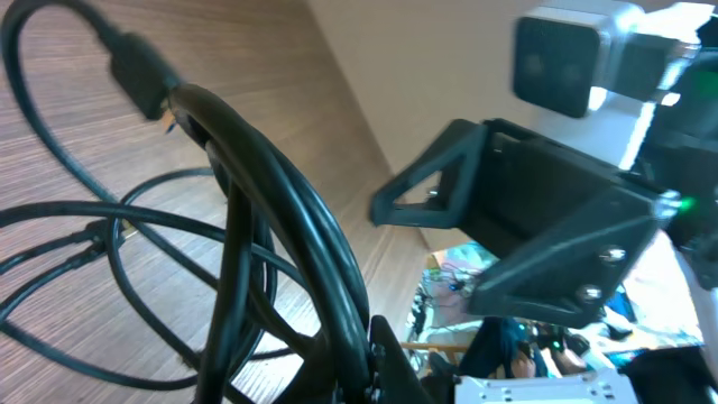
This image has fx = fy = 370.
Weighing point column 594, row 228 against point column 422, row 340 for camera distance, the nearer is point column 594, row 228.
The segment joining point column 90, row 232 and point column 422, row 340 has a length of 2.363 meters.
The estimated depth of point column 550, row 147 from the camera is 0.180 meters.
Depth-wise, of point column 609, row 278 and point column 573, row 134, the nearer is point column 609, row 278.
Looking at point column 451, row 58 and point column 90, row 232, the camera sits closer to point column 90, row 232.
